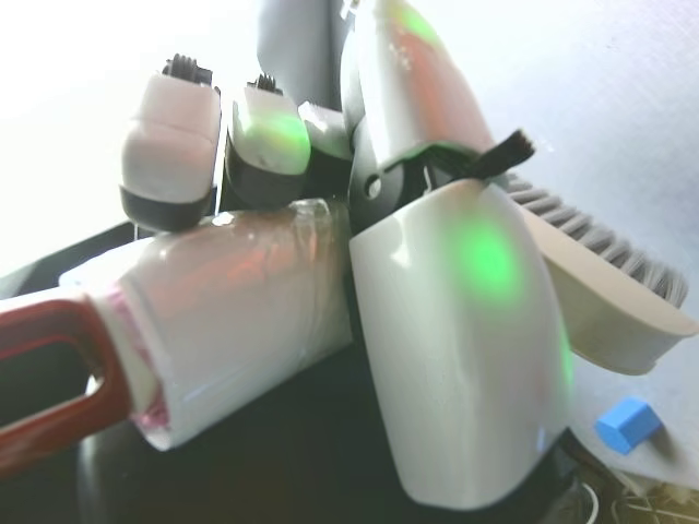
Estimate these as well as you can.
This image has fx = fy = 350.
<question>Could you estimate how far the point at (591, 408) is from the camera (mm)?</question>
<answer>322 millimeters</answer>
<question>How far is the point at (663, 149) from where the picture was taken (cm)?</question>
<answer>17.2 centimeters</answer>
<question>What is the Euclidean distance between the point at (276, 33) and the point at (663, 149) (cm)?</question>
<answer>39.9 centimeters</answer>
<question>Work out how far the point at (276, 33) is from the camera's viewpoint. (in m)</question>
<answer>0.392 meters</answer>
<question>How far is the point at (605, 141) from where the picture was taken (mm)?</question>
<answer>198 millimeters</answer>
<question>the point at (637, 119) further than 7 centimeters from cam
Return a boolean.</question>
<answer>true</answer>
